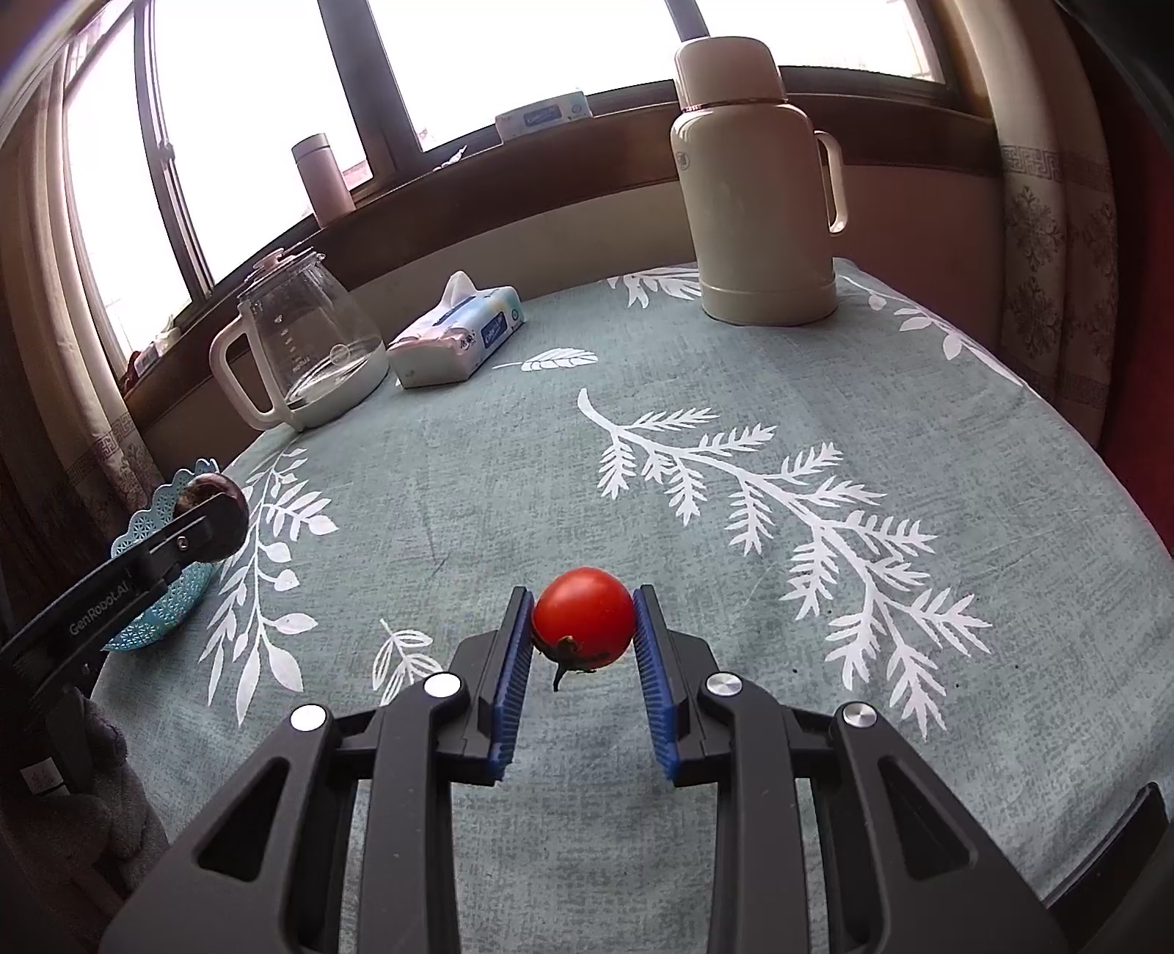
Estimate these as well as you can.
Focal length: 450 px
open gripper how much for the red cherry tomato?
Roughly 0.026 m.
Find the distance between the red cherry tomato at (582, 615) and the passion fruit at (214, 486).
Just about 0.177 m.
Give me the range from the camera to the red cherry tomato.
That's 0.108 m.
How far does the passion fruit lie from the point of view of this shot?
0.155 m, roughly.
